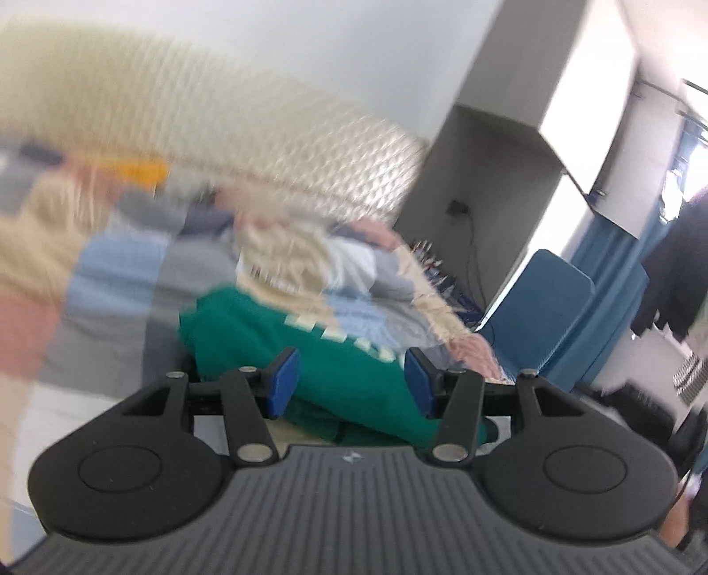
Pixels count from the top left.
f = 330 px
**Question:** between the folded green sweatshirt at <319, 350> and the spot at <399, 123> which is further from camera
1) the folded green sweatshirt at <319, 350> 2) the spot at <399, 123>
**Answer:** 2) the spot at <399, 123>

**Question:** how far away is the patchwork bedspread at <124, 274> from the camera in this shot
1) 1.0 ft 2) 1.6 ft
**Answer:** 2) 1.6 ft

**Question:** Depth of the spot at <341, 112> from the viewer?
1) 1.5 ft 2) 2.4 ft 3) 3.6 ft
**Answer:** 3) 3.6 ft

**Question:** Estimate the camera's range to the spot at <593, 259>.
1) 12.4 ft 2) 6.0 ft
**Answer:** 2) 6.0 ft

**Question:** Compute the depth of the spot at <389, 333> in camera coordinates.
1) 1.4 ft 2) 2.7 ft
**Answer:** 2) 2.7 ft

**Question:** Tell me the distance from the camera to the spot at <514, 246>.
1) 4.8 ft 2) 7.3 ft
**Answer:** 1) 4.8 ft

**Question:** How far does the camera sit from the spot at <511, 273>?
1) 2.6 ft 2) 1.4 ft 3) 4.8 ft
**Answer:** 3) 4.8 ft

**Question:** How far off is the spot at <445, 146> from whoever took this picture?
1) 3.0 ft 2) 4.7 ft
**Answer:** 2) 4.7 ft

